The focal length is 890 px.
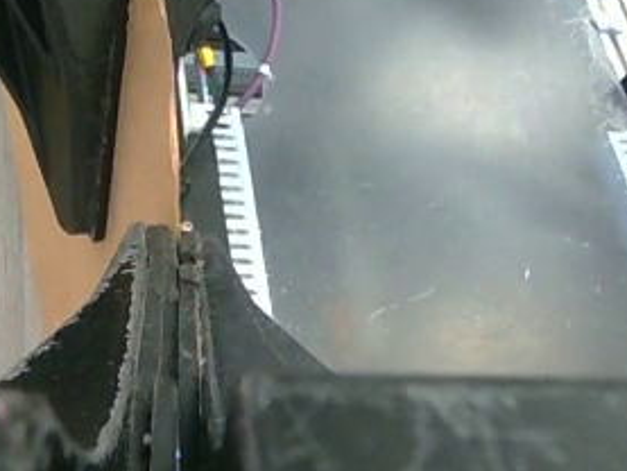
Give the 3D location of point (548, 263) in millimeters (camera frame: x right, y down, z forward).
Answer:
(175, 19, 706)

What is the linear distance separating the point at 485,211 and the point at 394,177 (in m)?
0.076

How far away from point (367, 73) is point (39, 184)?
0.536m

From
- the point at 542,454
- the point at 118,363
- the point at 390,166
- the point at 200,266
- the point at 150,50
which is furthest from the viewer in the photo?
the point at 390,166

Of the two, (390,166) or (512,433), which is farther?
(390,166)

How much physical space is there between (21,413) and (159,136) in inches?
4.67

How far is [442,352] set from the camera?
633 millimetres

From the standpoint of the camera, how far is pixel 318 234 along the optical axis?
2.088ft

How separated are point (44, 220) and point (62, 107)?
0.063 m

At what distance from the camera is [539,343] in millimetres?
668

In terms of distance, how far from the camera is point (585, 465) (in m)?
0.036

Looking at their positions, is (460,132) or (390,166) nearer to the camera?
(390,166)

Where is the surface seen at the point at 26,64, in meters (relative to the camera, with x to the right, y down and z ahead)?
(-0.059, -0.035, 0.175)

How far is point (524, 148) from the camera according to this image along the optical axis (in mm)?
753

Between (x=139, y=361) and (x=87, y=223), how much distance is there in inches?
3.70

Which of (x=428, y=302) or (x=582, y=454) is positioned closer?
(x=582, y=454)

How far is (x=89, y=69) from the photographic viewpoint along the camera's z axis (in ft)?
0.501

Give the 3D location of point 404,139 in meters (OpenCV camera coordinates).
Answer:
(0.070, -0.076, 0.707)

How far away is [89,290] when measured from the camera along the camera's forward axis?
0.639 ft

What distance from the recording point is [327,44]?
0.725m

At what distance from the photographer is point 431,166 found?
27.80 inches

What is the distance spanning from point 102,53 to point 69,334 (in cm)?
7.2

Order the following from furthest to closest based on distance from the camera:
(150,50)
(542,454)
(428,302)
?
(428,302), (150,50), (542,454)
